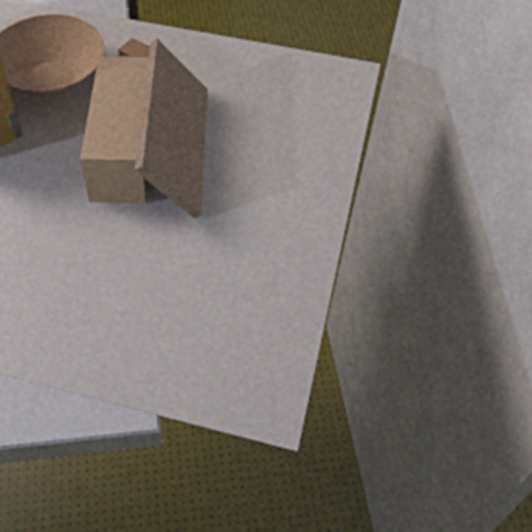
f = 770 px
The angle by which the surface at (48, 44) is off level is 43 deg.
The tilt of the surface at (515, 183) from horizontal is 90 deg.
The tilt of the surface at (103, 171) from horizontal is 90 deg.
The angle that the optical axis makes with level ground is 55 deg.
